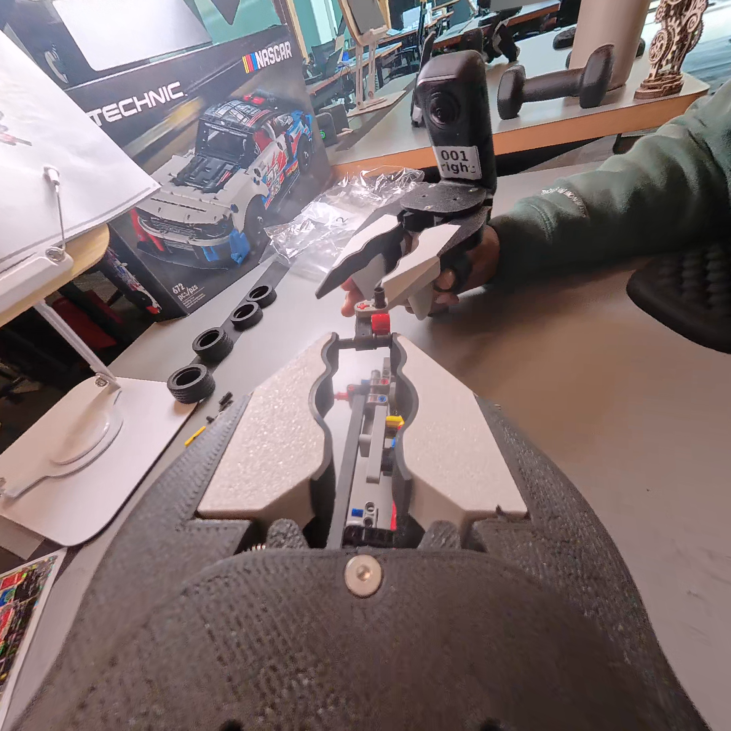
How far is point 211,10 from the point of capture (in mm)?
455

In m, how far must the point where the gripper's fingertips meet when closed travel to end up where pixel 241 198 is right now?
0.45

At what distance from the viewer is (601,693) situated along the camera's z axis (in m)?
0.04

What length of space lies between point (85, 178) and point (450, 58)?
341 mm

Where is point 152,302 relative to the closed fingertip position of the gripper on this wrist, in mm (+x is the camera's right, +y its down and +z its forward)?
(-320, -80, 308)

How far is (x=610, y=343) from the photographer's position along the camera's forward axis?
0.26 meters

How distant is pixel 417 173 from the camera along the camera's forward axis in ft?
1.64

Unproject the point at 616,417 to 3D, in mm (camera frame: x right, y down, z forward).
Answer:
(179, 37, 218)

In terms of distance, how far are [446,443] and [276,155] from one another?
0.58m

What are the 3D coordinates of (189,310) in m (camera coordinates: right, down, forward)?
(-0.274, -0.086, 0.477)

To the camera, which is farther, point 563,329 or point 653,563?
point 563,329

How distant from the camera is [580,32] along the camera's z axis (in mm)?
483

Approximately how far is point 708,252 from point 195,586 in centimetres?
42.7

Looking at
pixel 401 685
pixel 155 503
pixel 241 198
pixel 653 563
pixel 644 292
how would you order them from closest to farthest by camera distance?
pixel 401 685, pixel 155 503, pixel 653 563, pixel 644 292, pixel 241 198

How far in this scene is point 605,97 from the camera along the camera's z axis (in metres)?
0.49

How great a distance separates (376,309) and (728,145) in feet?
1.15

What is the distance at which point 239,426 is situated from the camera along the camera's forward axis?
0.273ft

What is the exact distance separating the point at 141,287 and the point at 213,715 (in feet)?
1.74

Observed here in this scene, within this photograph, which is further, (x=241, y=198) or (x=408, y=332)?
(x=241, y=198)

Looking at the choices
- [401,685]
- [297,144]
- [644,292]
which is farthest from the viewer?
[297,144]

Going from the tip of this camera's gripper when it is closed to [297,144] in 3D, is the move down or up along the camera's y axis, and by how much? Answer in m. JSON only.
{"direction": "up", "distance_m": 0.362}

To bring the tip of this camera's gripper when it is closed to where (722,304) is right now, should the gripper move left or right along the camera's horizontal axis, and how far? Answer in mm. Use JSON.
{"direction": "right", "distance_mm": 275}

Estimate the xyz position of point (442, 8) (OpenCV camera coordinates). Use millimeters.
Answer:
(1067, -4937, 4246)

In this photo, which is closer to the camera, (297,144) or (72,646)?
(72,646)

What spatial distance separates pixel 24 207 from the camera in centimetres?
25.5

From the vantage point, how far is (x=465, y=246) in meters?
0.23

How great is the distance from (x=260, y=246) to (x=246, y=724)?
0.58 m
